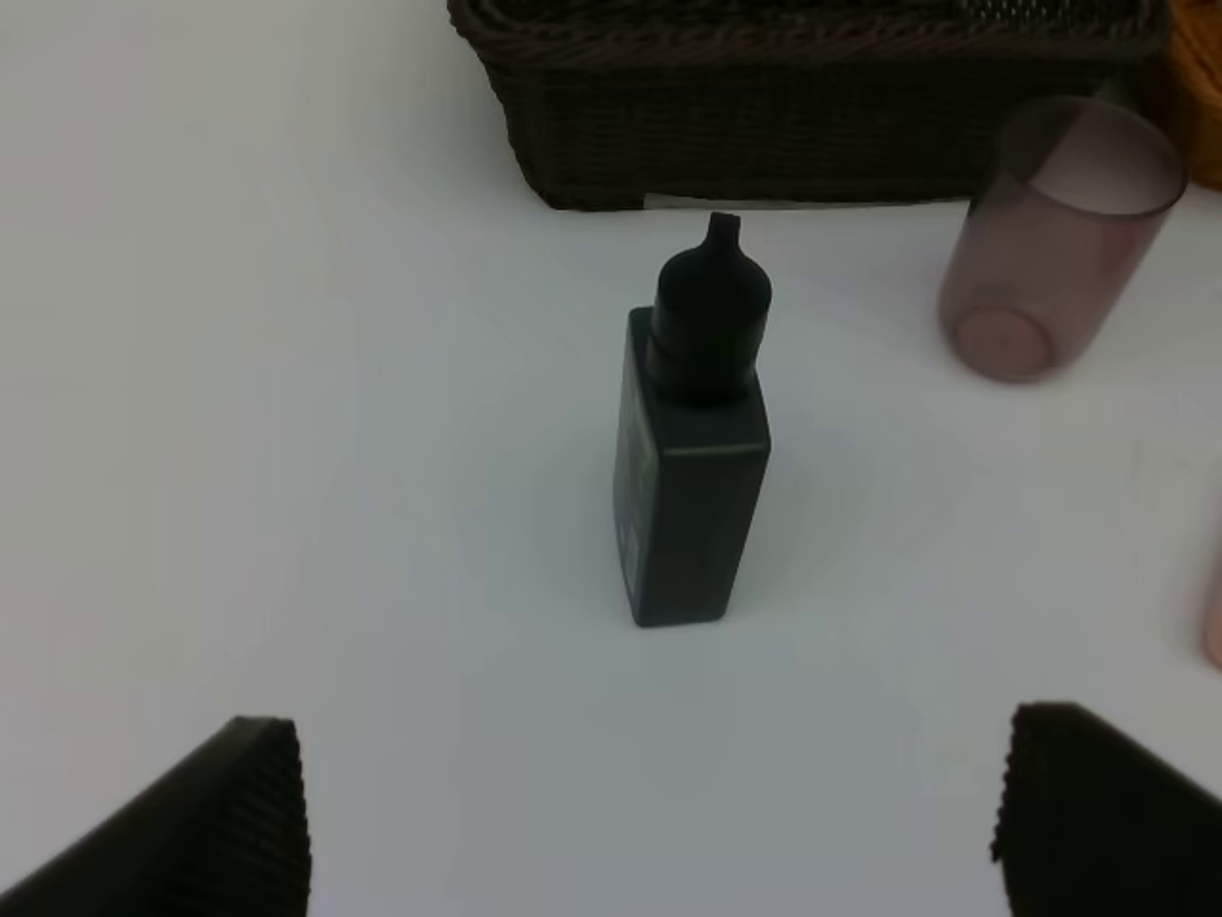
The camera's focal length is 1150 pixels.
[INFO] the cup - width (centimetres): 6.5
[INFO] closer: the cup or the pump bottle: pump bottle
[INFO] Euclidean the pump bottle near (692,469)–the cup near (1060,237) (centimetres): 18.8
